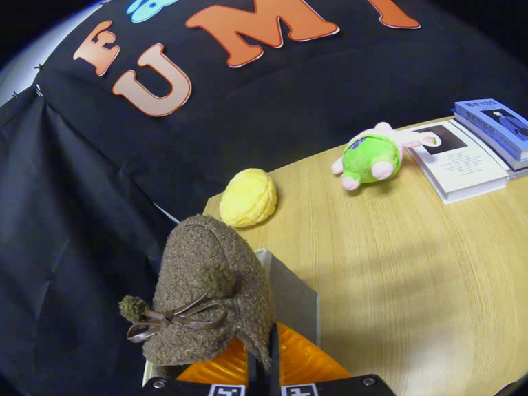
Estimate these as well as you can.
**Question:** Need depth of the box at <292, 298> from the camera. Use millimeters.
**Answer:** 273 millimeters.

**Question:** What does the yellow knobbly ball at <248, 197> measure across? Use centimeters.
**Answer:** 14.2 centimeters.

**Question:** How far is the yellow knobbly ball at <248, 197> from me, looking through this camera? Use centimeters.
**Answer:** 52.4 centimeters.

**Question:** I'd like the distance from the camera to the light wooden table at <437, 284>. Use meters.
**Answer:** 0.251 meters.

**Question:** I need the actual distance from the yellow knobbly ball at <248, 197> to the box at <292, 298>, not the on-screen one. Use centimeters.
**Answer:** 32.3 centimeters.

